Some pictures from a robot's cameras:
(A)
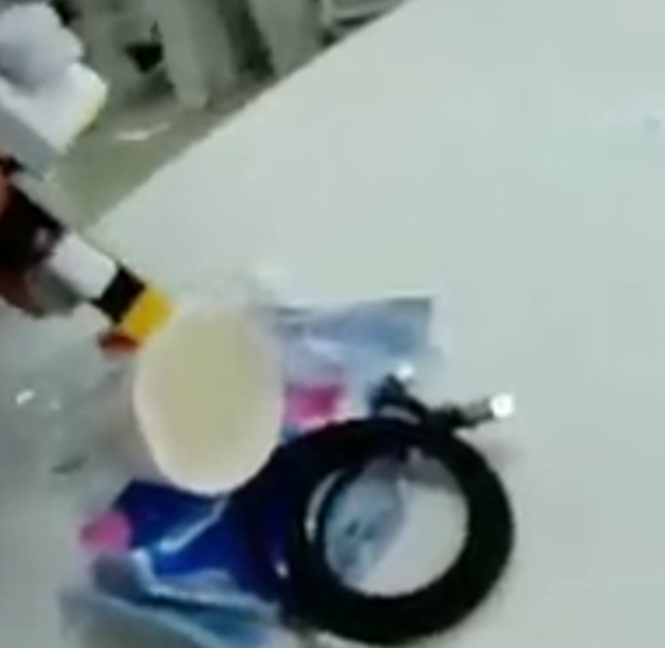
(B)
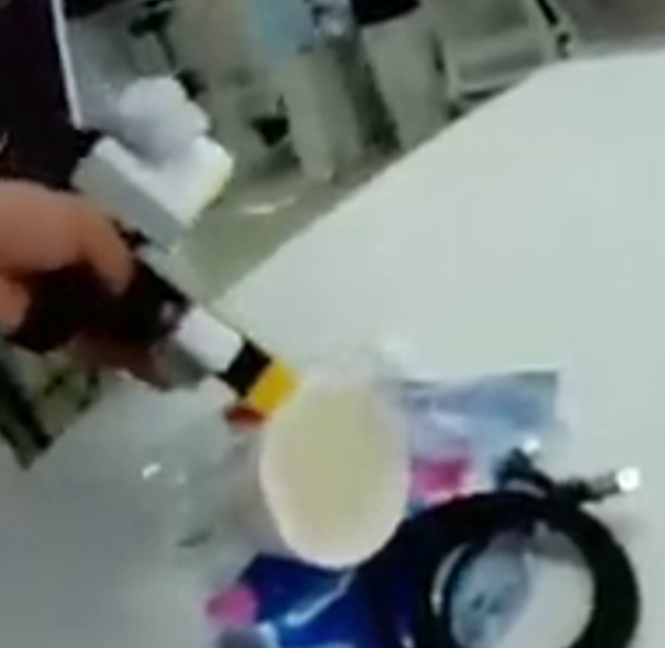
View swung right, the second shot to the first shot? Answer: yes
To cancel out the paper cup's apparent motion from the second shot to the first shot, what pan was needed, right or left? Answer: left
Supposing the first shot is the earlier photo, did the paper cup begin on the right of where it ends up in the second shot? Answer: no
